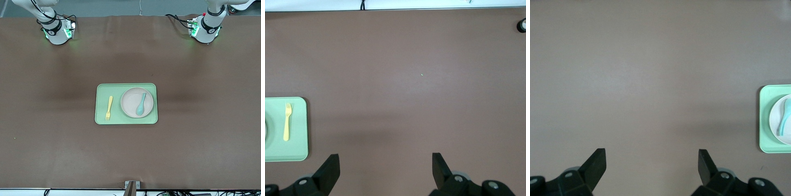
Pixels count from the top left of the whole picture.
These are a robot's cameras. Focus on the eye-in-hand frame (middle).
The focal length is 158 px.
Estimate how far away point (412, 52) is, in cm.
63.8
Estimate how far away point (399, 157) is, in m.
0.653
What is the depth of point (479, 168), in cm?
64.7
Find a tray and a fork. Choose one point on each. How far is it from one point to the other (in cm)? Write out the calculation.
Tray: pixel (298, 135), depth ≈ 65.3 cm
Fork: pixel (287, 122), depth ≈ 64.9 cm
Difference across the image ≈ 7.3 cm
Depth difference = 65.3 - 64.9 = 0.4 cm
Distance = √(difference across the image² + depth difference²) = √(7.3² + 0.4²) = 7.3 cm
